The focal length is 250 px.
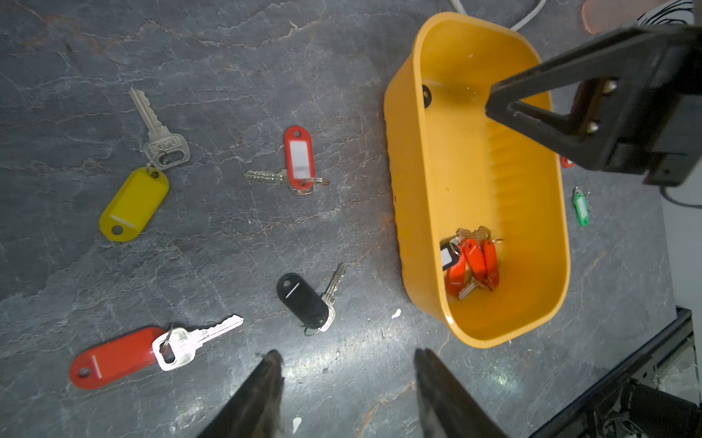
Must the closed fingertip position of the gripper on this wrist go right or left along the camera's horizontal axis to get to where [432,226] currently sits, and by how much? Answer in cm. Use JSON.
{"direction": "right", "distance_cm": 6.0}

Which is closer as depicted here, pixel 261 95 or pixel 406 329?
pixel 261 95

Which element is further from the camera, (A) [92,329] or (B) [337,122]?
(B) [337,122]

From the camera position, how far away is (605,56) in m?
0.138

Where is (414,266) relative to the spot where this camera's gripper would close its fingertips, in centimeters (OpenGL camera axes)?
(5.5, 1.5, -10.8)

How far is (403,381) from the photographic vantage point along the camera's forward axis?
23.1 cm

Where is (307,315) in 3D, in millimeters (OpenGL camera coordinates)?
(-33, -71, -196)

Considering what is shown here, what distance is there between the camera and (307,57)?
0.689 feet

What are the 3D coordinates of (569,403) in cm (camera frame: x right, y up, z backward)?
(30.3, -23.4, -33.5)

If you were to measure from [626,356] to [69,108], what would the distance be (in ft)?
2.394

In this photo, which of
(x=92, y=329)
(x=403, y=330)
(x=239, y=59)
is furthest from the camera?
(x=403, y=330)

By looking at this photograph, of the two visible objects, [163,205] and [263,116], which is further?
[263,116]

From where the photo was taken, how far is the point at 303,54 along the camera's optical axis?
0.209 metres

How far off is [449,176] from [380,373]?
0.196 m

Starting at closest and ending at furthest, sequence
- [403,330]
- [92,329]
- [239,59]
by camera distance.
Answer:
1. [92,329]
2. [239,59]
3. [403,330]

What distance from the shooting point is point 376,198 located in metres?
0.230

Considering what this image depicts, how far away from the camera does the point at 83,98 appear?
0.500 ft

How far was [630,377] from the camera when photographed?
1.245ft

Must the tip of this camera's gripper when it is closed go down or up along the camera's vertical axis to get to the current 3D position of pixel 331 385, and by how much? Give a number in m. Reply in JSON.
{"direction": "down", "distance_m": 0.078}

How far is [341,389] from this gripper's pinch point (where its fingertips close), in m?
0.140

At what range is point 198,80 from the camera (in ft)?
0.581

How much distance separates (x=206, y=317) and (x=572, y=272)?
0.455m

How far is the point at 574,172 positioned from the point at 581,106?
0.860ft

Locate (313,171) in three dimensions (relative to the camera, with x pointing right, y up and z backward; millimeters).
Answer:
(-29, 38, -203)

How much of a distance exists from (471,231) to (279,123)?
223 millimetres

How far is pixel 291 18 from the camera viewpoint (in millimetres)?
206

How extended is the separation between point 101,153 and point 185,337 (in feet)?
0.404
